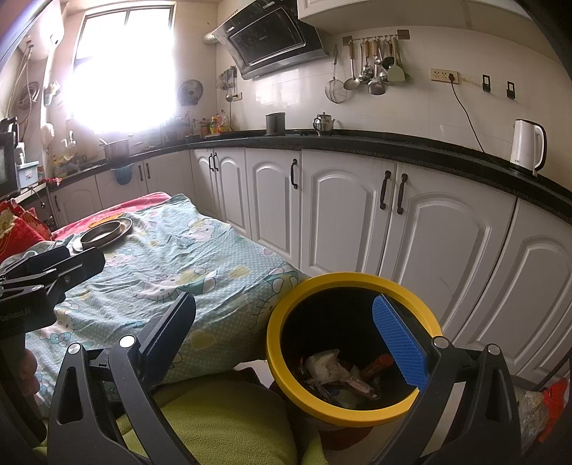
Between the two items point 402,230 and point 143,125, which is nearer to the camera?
point 402,230

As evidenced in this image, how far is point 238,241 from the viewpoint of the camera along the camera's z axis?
42.9 cm

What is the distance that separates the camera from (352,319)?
1.304 ft

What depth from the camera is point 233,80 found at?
179.5 centimetres

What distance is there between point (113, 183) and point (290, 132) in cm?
139.9

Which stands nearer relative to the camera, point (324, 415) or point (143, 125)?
point (324, 415)

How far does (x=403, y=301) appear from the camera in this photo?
0.344m

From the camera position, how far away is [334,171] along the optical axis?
76.8 cm

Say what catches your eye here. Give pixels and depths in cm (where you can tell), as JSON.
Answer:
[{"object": "white kettle", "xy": [529, 147]}, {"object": "yellow-rimmed black bin", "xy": [282, 361], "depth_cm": 24.3}]

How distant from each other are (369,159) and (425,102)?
0.651 meters

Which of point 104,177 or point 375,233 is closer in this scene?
point 375,233

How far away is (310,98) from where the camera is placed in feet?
4.288

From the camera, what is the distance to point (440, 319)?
1.984 feet

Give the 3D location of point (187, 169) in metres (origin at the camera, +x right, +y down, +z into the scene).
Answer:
(-0.833, -0.563, 1.691)

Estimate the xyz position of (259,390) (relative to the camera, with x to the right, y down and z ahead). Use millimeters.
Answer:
(-38, 234, 271)

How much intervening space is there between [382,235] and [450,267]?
26.8cm

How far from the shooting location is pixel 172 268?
353 millimetres

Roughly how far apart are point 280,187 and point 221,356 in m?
0.856
